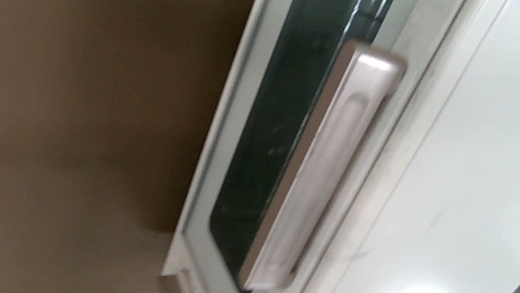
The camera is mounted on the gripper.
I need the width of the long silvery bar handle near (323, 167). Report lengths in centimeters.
2.6 centimeters
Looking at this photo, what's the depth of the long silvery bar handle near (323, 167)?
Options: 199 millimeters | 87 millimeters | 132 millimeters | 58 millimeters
199 millimeters
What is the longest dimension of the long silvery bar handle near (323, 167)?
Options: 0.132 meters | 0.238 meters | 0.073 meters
0.132 meters
